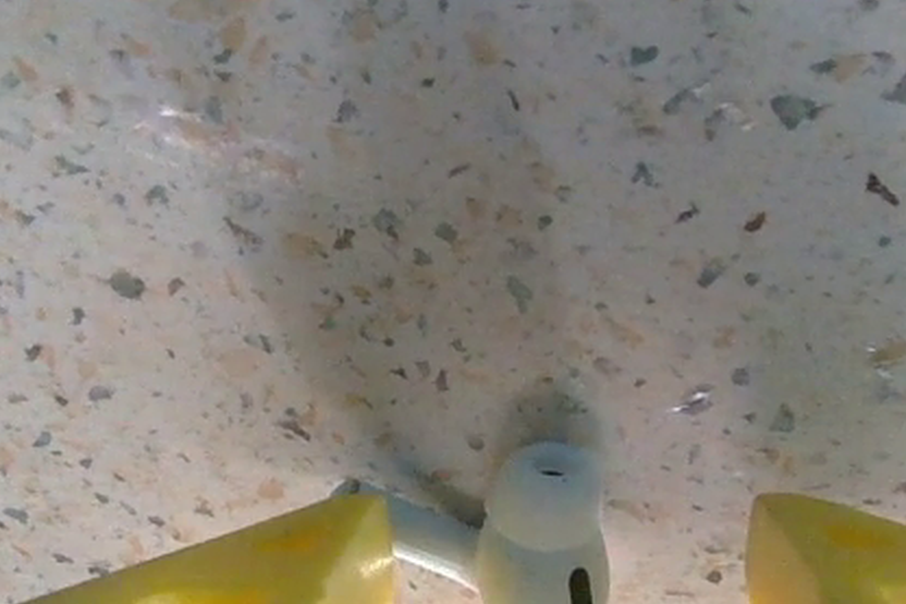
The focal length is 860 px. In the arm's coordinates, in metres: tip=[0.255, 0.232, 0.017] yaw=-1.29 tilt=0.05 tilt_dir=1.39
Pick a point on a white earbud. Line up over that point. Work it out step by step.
White earbud: at (543, 550)
Where the gripper would land: (569, 537)
Gap right in the image ≈ -0.003 m
Gap up in the image ≈ 0.000 m
Image right, in the arm's axes = (cos(yaw), sin(yaw)) = (cos(-1.29), sin(-1.29)) = (0.277, -0.961)
Image up, in the arm's axes = (-sin(yaw), cos(yaw)) = (0.961, 0.277)
Move = gap right * image right + gap up * image up = -0.003 * (0.277, -0.961) + 0.000 * (0.961, 0.277) = (-0.001, 0.003) m
Target = tip + move = (0.255, 0.232) + (-0.001, 0.003) = (0.254, 0.235) m
Length of the move = sqrt((-0.001)^2 + 0.003^2) = 0.003 m
Already lined up (within 0.02 m)? 0.003 < 0.02, so yes
